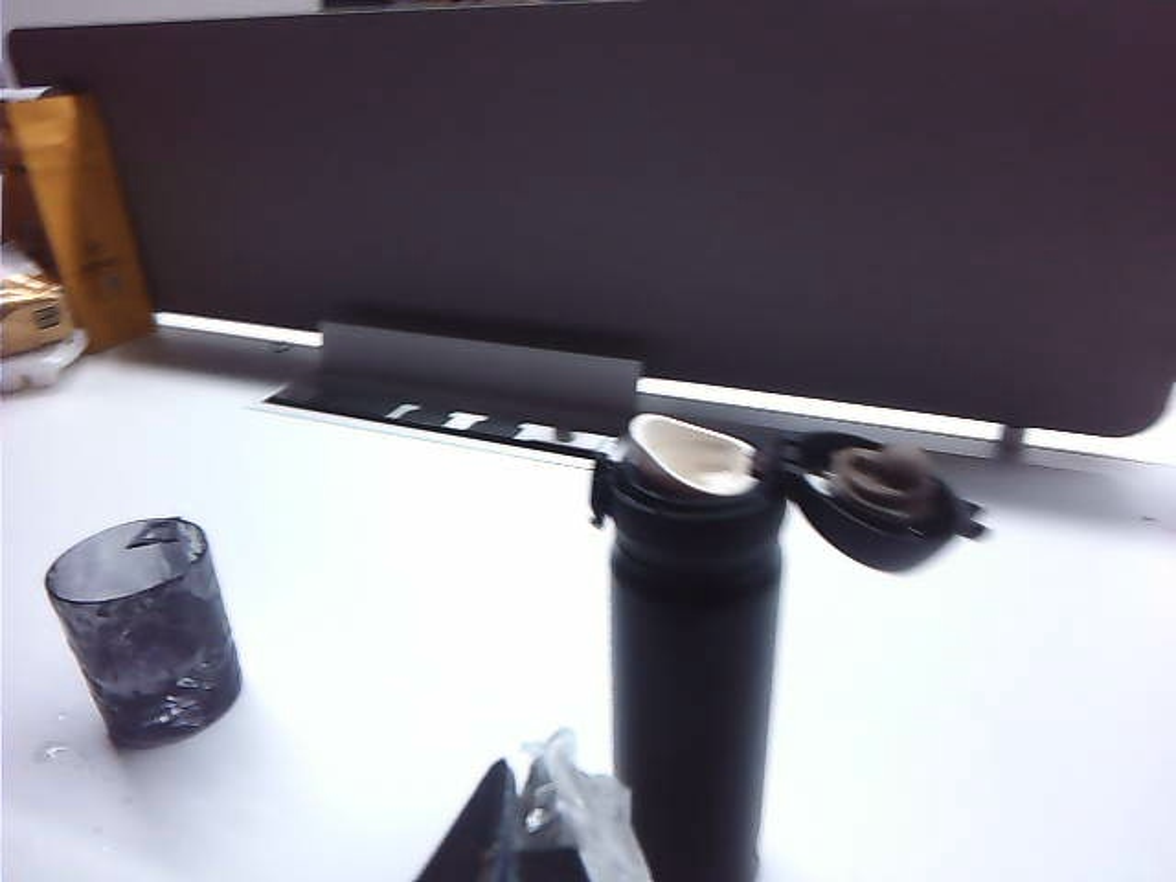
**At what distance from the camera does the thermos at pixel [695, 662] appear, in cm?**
28.1 cm

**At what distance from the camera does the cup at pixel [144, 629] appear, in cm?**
41.5 cm

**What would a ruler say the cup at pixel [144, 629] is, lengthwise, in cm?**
12.0 cm

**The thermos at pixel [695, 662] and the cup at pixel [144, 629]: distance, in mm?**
290 mm

